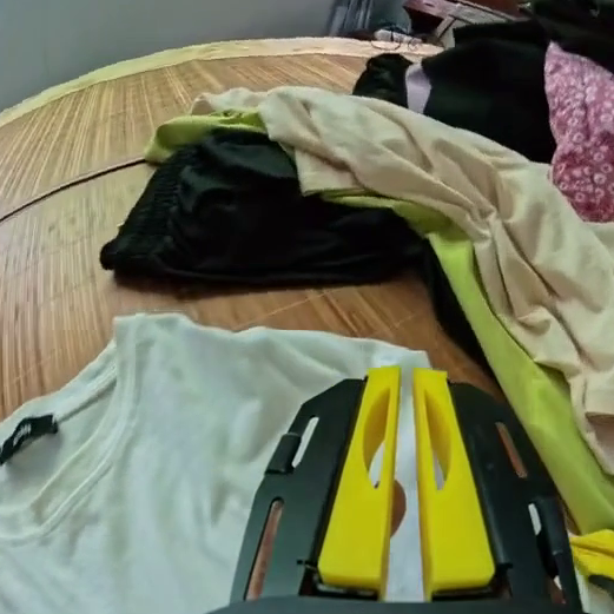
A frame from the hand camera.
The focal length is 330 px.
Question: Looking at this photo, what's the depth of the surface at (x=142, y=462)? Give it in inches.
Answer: 7.6 in

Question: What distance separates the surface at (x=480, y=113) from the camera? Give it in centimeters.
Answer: 41.7 cm

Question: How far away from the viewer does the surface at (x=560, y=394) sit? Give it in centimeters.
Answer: 22.2 cm

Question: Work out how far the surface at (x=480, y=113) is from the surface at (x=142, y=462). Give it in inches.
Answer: 22.4 in

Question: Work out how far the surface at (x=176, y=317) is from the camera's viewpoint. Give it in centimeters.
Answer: 25.2 cm

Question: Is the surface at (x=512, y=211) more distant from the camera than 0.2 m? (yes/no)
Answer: yes

